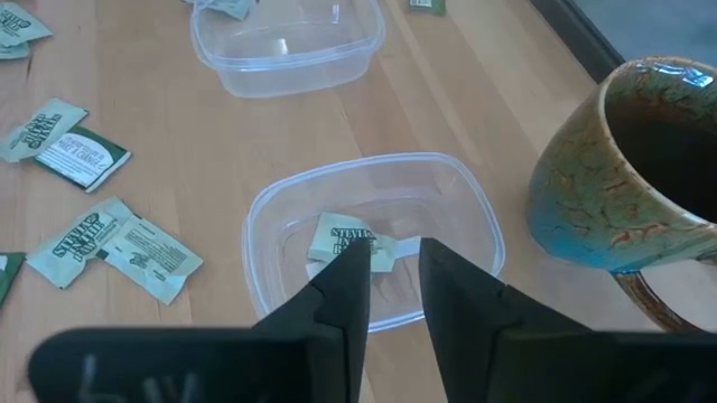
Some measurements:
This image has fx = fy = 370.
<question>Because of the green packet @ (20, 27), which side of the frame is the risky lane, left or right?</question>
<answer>Left</answer>
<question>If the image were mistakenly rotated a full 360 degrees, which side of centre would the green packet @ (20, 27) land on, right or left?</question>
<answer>Left</answer>
